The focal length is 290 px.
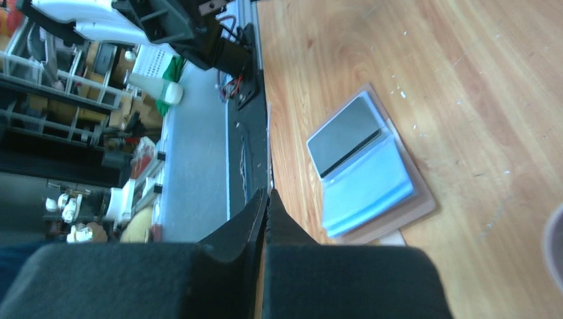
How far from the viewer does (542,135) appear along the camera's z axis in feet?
0.624

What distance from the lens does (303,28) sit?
45.2 centimetres

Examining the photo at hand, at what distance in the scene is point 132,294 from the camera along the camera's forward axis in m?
0.030

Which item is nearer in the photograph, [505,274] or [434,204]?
[505,274]

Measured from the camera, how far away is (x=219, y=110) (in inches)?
25.15

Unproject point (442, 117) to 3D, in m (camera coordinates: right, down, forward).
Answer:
(0.142, -0.035, 0.246)

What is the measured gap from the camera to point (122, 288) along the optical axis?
0.030m

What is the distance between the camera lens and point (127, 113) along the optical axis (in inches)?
140.01

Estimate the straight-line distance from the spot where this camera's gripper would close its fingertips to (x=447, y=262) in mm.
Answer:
162

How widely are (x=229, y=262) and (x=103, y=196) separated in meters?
1.152

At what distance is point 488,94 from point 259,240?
23.1cm

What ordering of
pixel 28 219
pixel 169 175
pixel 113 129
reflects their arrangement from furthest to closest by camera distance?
pixel 113 129 → pixel 28 219 → pixel 169 175

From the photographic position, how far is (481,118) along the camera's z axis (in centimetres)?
22.1

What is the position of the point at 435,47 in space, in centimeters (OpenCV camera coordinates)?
(14.7, -10.4, 26.7)

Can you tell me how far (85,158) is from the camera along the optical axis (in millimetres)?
3946

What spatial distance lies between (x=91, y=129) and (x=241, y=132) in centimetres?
462.6

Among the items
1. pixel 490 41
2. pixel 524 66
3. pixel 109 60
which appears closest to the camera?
pixel 524 66

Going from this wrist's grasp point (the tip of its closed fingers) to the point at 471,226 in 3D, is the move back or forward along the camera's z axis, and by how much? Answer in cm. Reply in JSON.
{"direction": "forward", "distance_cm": 6.1}

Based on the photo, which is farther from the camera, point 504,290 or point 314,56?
point 314,56

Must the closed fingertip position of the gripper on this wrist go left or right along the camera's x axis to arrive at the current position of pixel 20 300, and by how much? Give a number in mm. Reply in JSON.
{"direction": "left", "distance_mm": 21}

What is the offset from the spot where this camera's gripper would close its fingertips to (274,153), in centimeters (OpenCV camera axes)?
(-0.1, -2.5, 28.4)

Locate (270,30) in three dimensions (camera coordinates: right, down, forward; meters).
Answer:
(-0.016, -0.242, 0.542)

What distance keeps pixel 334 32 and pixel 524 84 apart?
242 millimetres

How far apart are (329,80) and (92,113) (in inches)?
185.94

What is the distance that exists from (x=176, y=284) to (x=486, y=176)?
243mm

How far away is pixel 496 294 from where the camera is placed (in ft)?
0.620

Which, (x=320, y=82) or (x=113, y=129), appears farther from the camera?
(x=113, y=129)
